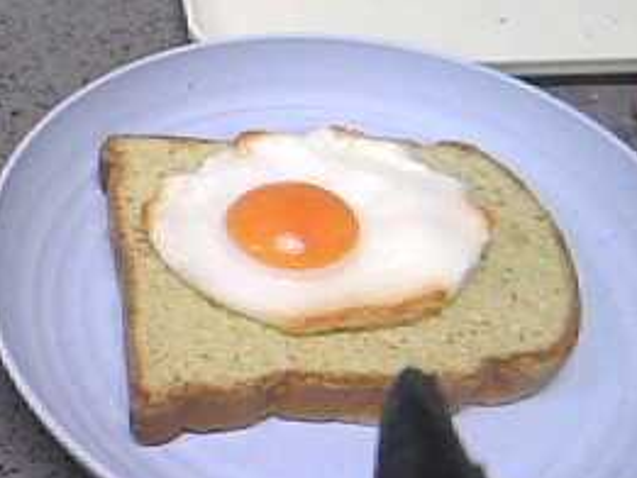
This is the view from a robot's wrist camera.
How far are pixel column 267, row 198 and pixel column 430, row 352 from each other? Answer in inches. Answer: Roughly 2.7 inches.
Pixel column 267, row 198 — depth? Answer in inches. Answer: I'd estimate 14.7 inches.
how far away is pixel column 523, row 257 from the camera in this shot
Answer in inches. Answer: It's 15.3 inches away.
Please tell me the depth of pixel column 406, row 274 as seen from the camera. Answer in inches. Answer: Maybe 14.3 inches.
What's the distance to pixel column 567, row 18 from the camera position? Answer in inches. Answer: 21.0 inches.
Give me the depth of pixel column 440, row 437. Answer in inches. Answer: I'd estimate 4.4 inches.
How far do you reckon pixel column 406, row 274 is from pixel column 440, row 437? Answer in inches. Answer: 9.9 inches
